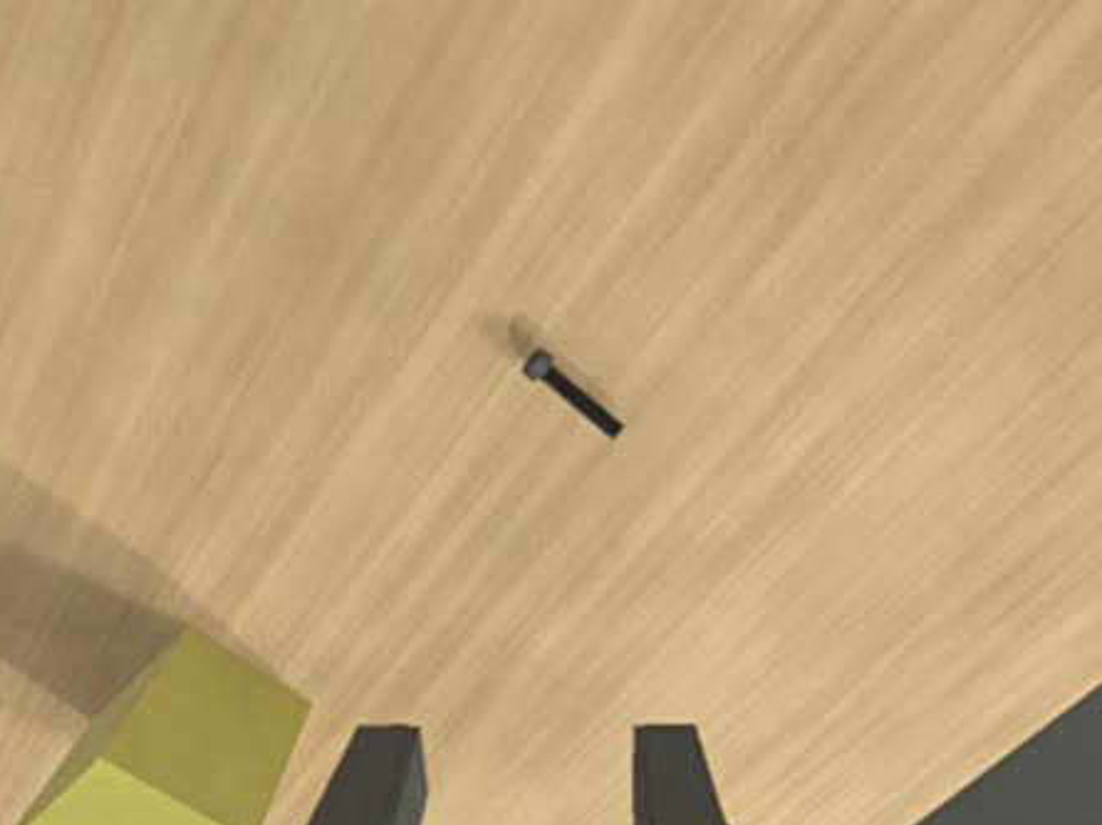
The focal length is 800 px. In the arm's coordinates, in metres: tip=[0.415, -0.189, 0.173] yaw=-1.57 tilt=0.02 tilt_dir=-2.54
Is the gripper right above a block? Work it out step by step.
Block: at (159, 786)
Going straight down, the gripper lands at: (550, 478)
Offset right in the picture ≈ -0.090 m
Offset up in the picture ≈ -0.055 m
Picture right, in the arm's axes = (cos(yaw), sin(yaw)) = (cos(-1.57), sin(-1.57)) = (0.001, -1.000)
Picture up, in the arm's axes = (-sin(yaw), cos(yaw)) = (1.000, 0.001)
Move = offset right × picture right + offset up × picture up = -0.090 × (0.001, -1.000) + (-0.055) × (1.000, 0.001) = (-0.055, 0.090) m
New position = tip + move = (0.415, -0.189) + (-0.055, 0.090) = (0.360, -0.099) m
Length of the move = √((-0.055)² + 0.090²) = 0.105 m
Lined up (within 0.02 m)? 0.105 ≥ 0.02, so no
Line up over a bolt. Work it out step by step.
Bolt: at (570, 392)
Going straight down, the gripper lands at: (550, 478)
Offset right in the picture ≈ 0.006 m
Offset up in the picture ≈ 0.026 m
Picture right, in the arm's axes = (cos(yaw), sin(yaw)) = (cos(-1.57), sin(-1.57)) = (0.001, -1.000)
Picture up, in the arm's axes = (-sin(yaw), cos(yaw)) = (1.000, 0.001)
Move = offset right × picture right + offset up × picture up = 0.006 × (0.001, -1.000) + 0.026 × (1.000, 0.001) = (0.026, -0.006) m
New position = tip + move = (0.415, -0.189) + (0.026, -0.006) = (0.441, -0.195) m
Length of the move = √(0.026² + (-0.006)²) = 0.027 m
Lined up to begin with (within 0.02 m)? 0.027 ≥ 0.02, so no
